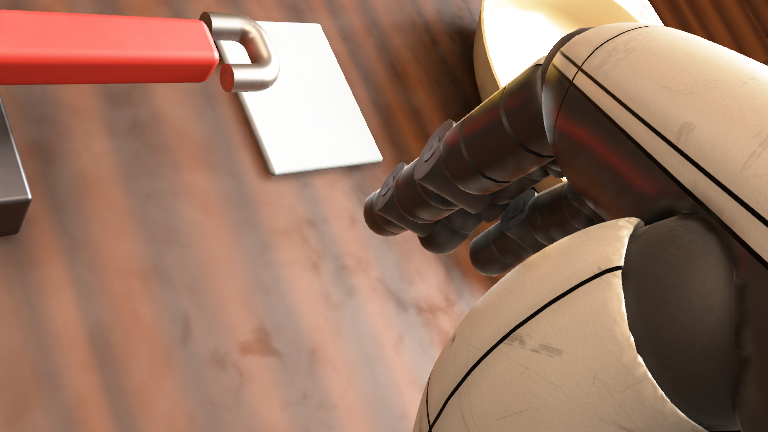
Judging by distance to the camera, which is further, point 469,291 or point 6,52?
point 469,291

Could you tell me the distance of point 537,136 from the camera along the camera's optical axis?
0.596 feet

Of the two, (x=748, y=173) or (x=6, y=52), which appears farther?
(x=6, y=52)

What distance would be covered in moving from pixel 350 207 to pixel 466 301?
111 mm

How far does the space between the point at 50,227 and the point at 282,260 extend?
5.40 inches

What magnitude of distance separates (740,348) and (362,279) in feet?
1.32

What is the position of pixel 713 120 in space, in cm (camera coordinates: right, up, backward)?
(5.0, 1.4, -10.8)

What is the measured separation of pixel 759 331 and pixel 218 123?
0.43 metres

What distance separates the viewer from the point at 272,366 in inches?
16.46

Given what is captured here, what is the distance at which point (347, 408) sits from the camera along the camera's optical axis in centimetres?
43.2

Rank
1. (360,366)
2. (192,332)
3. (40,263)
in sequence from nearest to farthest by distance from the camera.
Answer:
(40,263) → (192,332) → (360,366)

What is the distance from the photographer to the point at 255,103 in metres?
0.50

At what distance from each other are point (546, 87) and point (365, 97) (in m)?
0.42

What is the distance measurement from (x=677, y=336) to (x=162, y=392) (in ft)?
1.08

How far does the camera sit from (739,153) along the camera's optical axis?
10.0cm

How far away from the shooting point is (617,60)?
138mm

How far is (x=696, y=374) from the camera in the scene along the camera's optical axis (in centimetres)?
9.4

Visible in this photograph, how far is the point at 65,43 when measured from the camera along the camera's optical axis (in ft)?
1.10

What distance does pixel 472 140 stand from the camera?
0.20 metres

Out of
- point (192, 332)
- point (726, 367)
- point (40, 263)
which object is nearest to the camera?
point (726, 367)

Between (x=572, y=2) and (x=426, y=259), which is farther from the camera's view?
(x=572, y=2)

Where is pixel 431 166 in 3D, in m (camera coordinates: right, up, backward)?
(0.015, 0.015, -0.219)

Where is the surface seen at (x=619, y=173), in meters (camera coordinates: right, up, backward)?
(0.040, 0.007, -0.122)
